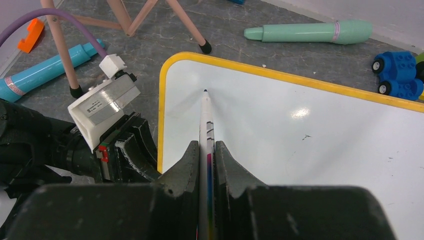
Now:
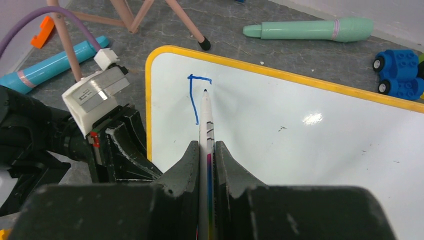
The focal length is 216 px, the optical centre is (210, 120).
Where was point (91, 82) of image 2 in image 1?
[102, 93]
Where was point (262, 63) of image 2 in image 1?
[264, 66]
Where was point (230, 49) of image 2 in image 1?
[231, 52]
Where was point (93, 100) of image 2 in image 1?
[104, 112]
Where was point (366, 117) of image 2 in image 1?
[394, 124]
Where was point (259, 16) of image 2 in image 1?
[259, 19]
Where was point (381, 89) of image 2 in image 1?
[382, 91]
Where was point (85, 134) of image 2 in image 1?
[92, 148]
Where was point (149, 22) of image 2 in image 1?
[146, 24]
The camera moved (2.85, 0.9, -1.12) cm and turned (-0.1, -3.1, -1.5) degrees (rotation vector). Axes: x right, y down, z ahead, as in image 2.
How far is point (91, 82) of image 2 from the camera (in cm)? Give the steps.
Match in image 1: (102, 93)
Lens distortion: small
Corrected for the turn = (102, 93) rotated by (0.1, 3.1, 1.5) degrees = (117, 91)
Disparity in x = 117 - 91 = 26 px
Pixels from centre = 117 - 210 = -93 px
Depth = (focal length × move right - pixels from centre × move ahead) / disparity = (216 × 2.85 - (-93) × (-1.12)) / 26 = (615.6 - 104.16) / 26 = 511.44 / 26 = 19.7 cm
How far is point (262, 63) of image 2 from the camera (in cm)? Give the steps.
Match in image 1: (264, 66)
Lens distortion: small
Corrected for the turn = (264, 66) rotated by (0.1, 3.1, 1.5) degrees = (278, 66)
Disparity in x = 278 - 262 = 16 px
Pixels from centre = 278 - 210 = 68 px
Depth = (focal length × move right - pixels from centre × move ahead) / disparity = (216 × 2.85 - 68 × (-1.12)) / 16 = (615.6 - (-76.16)) / 16 = 691.76 / 16 = 43.2 cm
